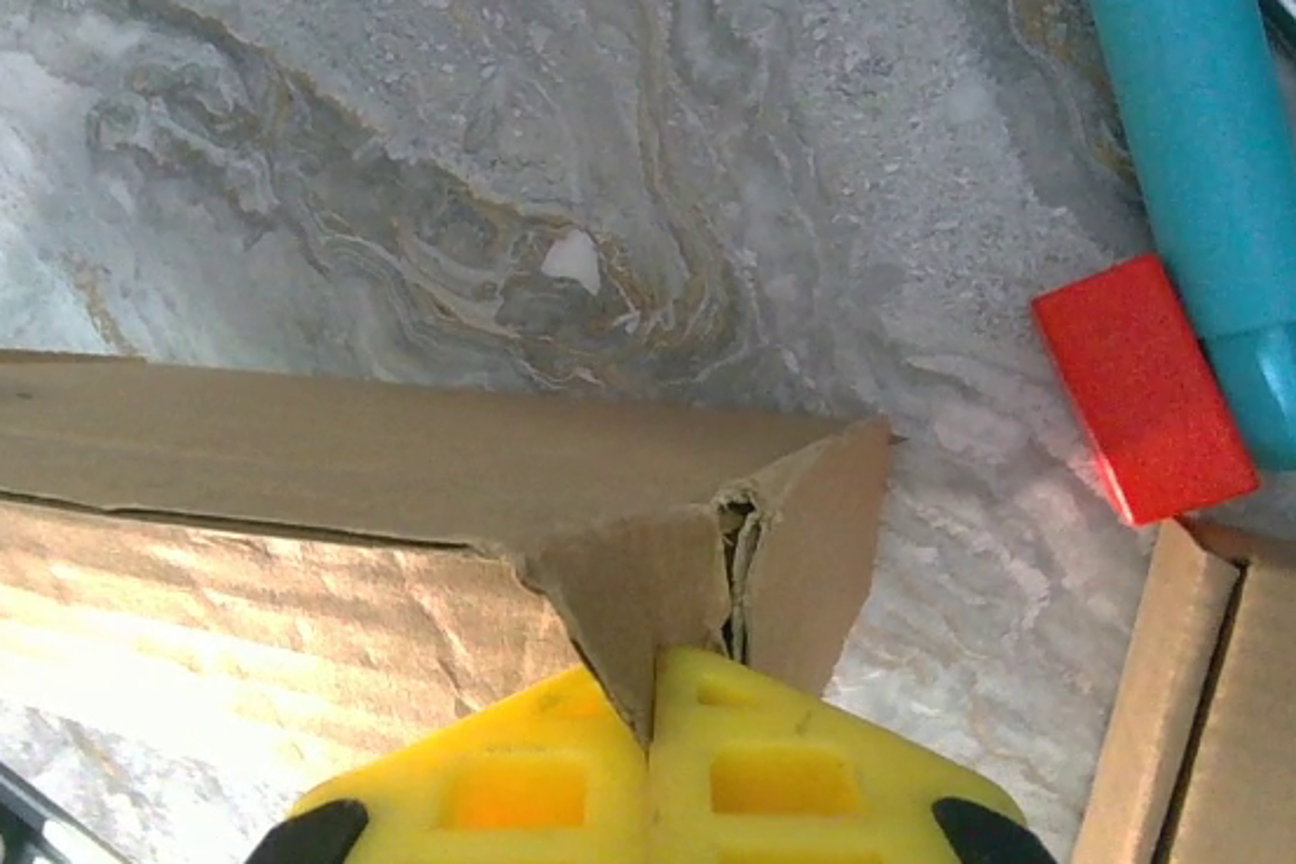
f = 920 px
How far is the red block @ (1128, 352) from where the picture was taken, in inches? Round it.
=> 9
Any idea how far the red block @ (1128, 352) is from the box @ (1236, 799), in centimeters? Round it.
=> 10
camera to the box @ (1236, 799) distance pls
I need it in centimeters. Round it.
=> 19
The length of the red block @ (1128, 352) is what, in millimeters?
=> 59
